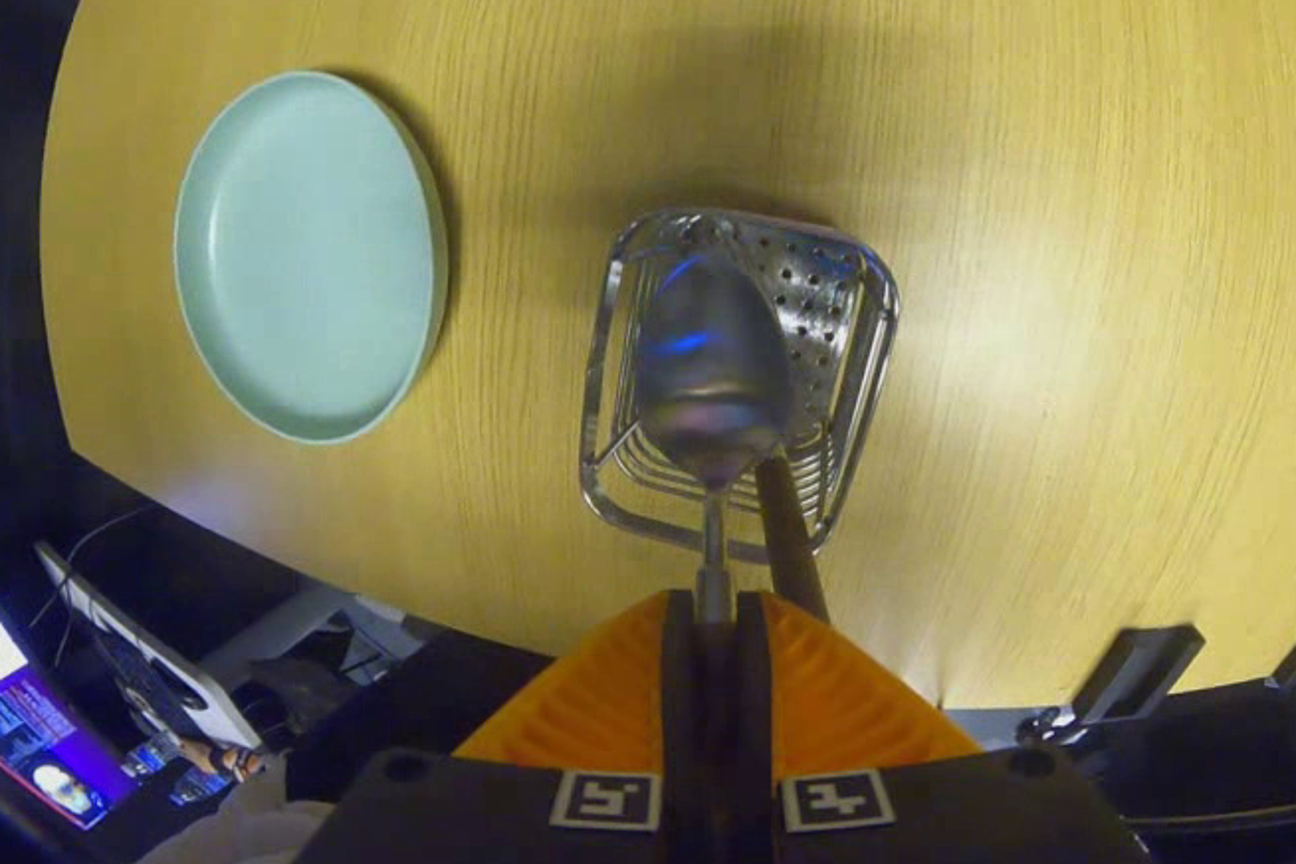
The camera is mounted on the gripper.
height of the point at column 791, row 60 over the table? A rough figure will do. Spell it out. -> Zero centimetres.
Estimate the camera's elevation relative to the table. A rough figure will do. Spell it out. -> Twenty-five centimetres.
